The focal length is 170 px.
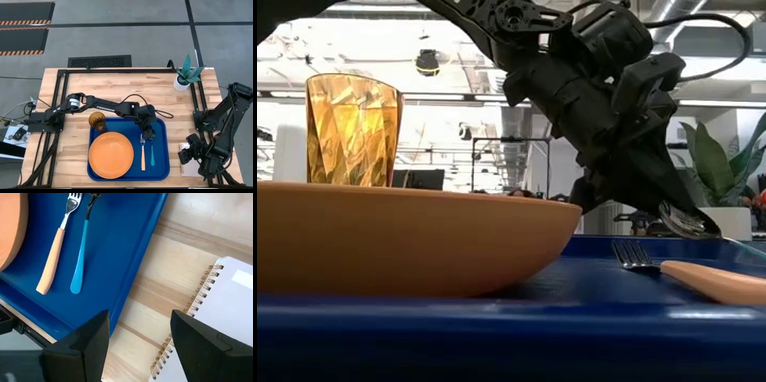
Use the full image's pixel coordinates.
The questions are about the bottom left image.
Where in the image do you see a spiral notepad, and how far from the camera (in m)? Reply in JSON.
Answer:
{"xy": [239, 323], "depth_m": 0.189}

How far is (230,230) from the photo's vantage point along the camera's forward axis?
0.195 metres

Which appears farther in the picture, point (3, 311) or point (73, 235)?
point (3, 311)

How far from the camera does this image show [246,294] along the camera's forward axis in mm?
184

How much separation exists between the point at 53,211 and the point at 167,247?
201 millimetres

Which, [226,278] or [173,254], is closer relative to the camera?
[226,278]

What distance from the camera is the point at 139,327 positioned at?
0.248 meters

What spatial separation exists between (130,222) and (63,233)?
0.373 ft

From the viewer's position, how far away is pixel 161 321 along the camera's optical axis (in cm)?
23.5

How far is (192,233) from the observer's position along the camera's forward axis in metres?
0.210

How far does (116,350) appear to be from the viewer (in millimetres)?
268

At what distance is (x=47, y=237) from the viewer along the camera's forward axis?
11.62 inches

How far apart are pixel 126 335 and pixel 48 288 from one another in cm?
15.9

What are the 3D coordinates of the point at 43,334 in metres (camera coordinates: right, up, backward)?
(-0.158, -0.089, -0.321)

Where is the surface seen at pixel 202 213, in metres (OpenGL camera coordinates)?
(0.089, 0.087, -0.204)

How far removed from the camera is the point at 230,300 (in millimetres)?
190

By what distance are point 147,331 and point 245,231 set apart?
169mm
